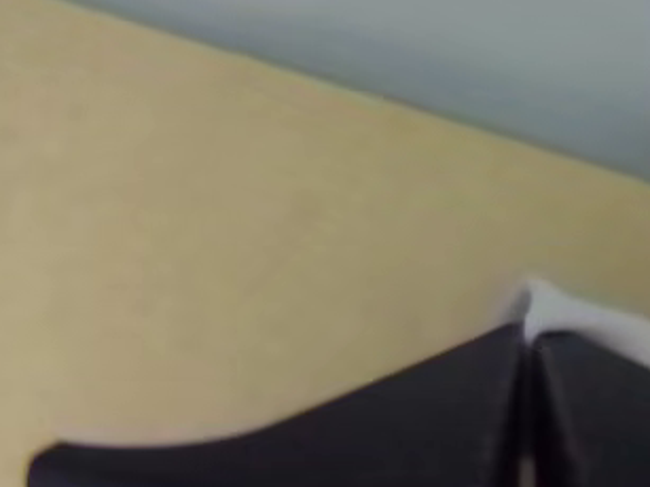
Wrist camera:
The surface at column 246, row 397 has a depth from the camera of 27.5 centimetres.
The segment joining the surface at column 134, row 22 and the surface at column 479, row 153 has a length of 18.9 centimetres.
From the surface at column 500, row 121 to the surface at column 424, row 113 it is 4.9 centimetres.
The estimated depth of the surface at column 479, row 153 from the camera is 32.8 centimetres.
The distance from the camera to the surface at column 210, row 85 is 33.1 centimetres.
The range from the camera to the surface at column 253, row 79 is 33.4 centimetres.
